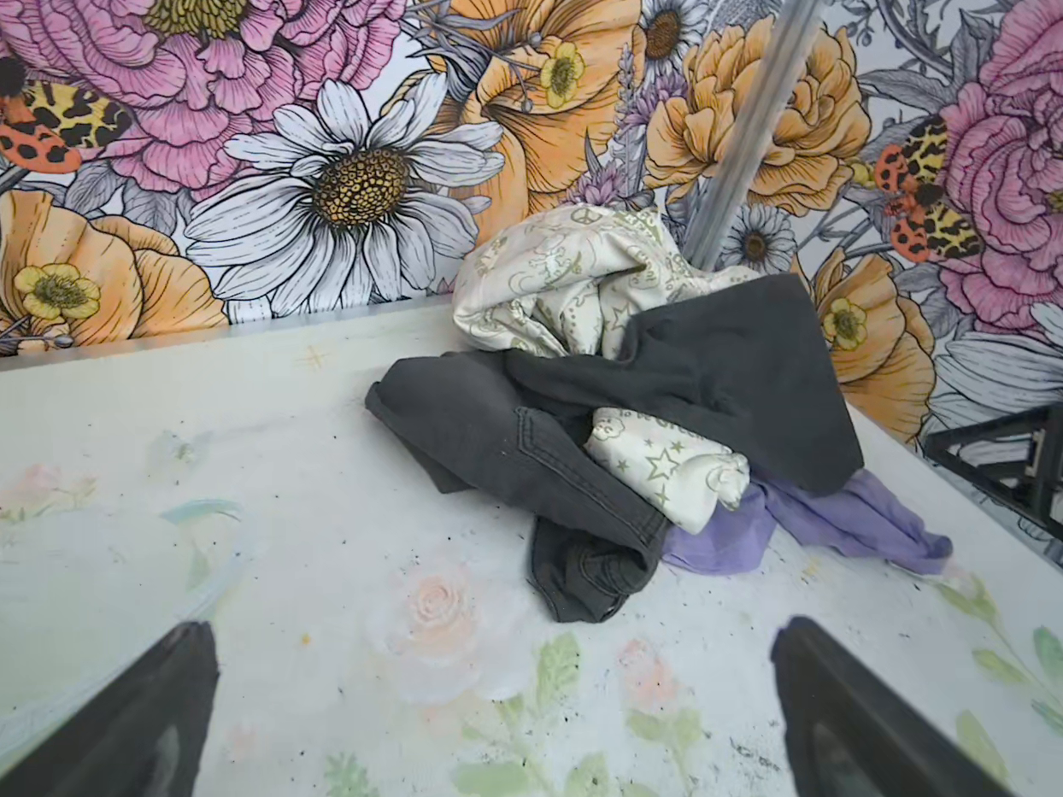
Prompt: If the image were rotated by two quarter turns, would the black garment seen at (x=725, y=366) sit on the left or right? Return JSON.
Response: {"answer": "left"}

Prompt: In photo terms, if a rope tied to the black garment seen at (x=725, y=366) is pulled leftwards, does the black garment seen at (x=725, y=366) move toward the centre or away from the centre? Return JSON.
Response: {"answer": "toward the centre"}

